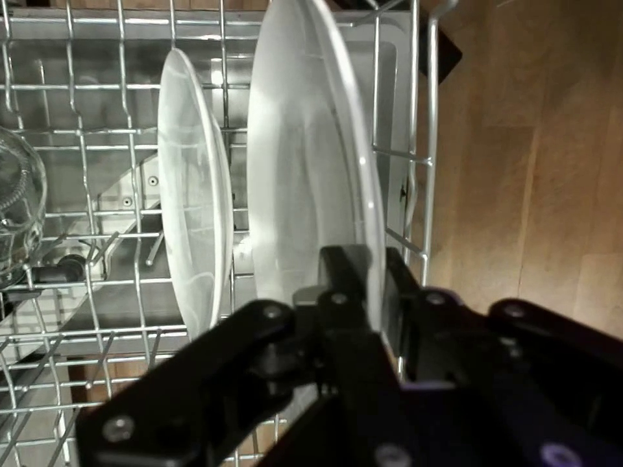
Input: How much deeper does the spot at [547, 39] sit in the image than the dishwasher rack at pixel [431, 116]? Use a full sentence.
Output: The spot at [547, 39] sits deeper in the scene than the dishwasher rack at pixel [431, 116], by 0.737 m.
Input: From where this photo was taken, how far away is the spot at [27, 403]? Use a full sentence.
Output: The distance from the camera to the spot at [27, 403] comes out to 0.462 m.
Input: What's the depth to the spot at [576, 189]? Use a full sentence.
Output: The spot at [576, 189] sits 1.116 m from the camera.
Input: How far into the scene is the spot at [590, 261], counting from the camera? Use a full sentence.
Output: From where the picture was taken, the spot at [590, 261] is about 1.168 m away.
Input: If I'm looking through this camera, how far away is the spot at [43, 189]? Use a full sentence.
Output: The estimated depth of the spot at [43, 189] from the camera is 0.290 m.
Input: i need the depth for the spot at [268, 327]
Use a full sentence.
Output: The distance from the camera to the spot at [268, 327] comes out to 0.113 m.
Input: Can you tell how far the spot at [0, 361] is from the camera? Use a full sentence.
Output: From the lens, the spot at [0, 361] is about 0.417 m away.
